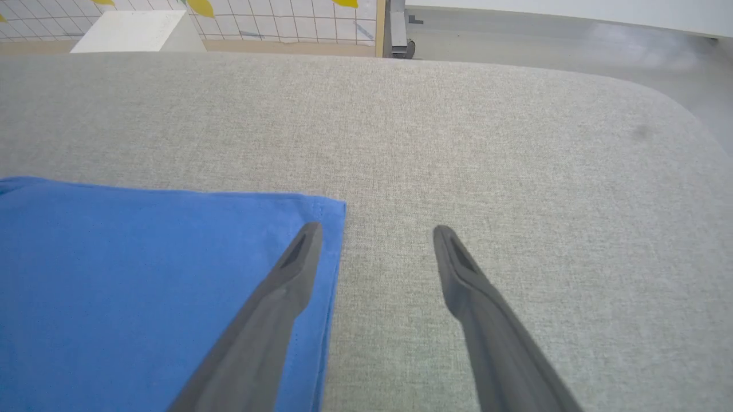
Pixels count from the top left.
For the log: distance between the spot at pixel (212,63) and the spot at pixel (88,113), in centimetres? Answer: That's roughly 10.2 cm.
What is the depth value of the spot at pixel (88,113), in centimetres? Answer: 20.6 cm from the camera.
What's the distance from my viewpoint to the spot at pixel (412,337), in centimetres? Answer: Depth: 13.6 cm.
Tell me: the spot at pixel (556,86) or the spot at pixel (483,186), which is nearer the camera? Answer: That would be the spot at pixel (483,186).
